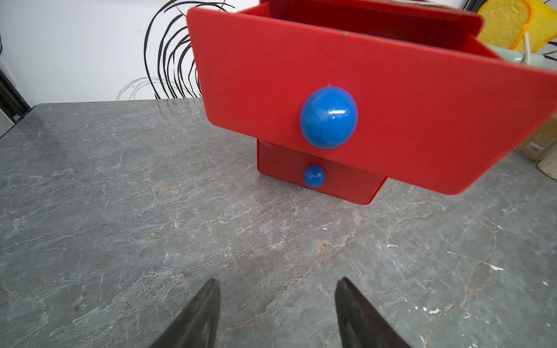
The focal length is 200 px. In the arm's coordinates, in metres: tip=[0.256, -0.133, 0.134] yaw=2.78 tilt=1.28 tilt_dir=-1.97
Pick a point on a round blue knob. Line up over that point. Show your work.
Round blue knob: at (329, 111)
Where the gripper would land: (259, 338)
Offset right in the image: about 0.018 m
Offset up in the image: about 0.056 m
Image right, in the arm's axes = (cos(yaw), sin(yaw)) = (cos(2.78), sin(2.78)) = (-0.935, 0.354)
Image up, in the arm's axes = (-sin(yaw), cos(yaw)) = (-0.354, -0.935)
Move = offset right * image right + offset up * image up = 0.018 * (-0.935, 0.354) + 0.056 * (-0.354, -0.935) = (-0.037, -0.046) m
New position = tip + move = (0.256, -0.133) + (-0.037, -0.046) = (0.219, -0.179) m
Distance to move = sqrt((-0.037)^2 + (-0.046)^2) = 0.059 m
Lined up before moving (within 0.02 m)? 0.059 >= 0.02, so no
